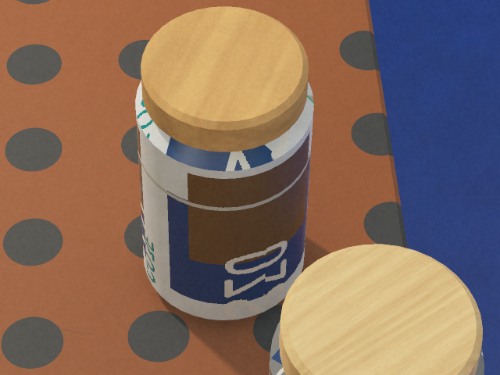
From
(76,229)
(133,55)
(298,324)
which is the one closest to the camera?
(298,324)

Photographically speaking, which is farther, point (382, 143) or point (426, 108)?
point (426, 108)

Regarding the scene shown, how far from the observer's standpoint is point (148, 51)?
59.8cm

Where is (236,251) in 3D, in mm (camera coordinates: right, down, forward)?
(-5, 22, 626)

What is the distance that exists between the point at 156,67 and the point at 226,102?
0.03 metres

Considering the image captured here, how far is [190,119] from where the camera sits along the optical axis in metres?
0.58

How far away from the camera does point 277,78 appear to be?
1.938ft

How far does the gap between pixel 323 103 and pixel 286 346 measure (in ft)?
0.80

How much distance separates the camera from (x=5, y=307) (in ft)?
2.19

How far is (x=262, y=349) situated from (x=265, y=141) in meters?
0.10

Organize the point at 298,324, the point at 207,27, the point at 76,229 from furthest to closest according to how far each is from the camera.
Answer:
the point at 76,229
the point at 207,27
the point at 298,324

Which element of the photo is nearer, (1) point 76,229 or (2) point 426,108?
(1) point 76,229

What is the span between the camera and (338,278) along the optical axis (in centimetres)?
51.8

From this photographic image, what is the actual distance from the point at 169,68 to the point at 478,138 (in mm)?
998

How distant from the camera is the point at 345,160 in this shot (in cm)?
71.6

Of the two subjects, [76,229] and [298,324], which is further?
[76,229]

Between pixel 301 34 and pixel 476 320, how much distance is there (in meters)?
0.27

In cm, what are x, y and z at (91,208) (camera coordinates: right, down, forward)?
(-6.2, 0.8, 69.9)

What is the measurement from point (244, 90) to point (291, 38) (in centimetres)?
2.8

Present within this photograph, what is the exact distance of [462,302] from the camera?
51.3 centimetres

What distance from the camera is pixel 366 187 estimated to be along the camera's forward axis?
2.320 ft

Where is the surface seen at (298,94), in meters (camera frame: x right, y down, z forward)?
(0.016, -0.031, 0.588)

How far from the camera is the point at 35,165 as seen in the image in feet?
2.34
